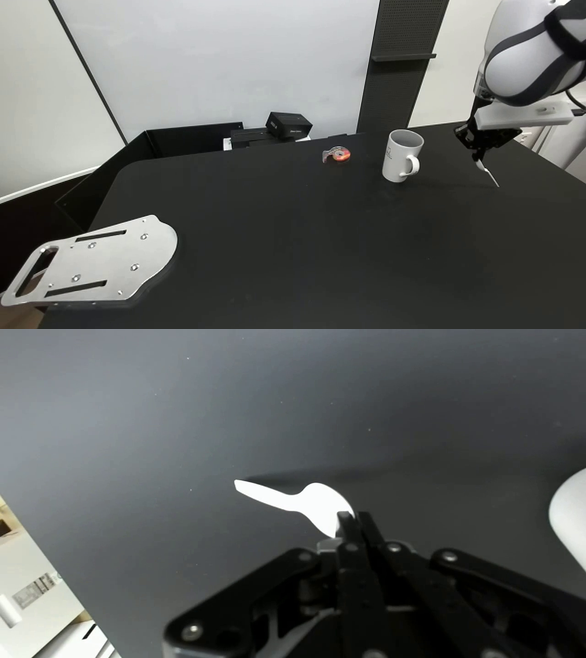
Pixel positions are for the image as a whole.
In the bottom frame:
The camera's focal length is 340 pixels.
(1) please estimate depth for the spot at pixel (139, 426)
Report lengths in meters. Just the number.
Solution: 0.29
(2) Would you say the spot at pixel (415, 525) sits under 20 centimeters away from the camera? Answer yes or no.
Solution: No.
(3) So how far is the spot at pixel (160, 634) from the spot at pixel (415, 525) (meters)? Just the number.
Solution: 0.31
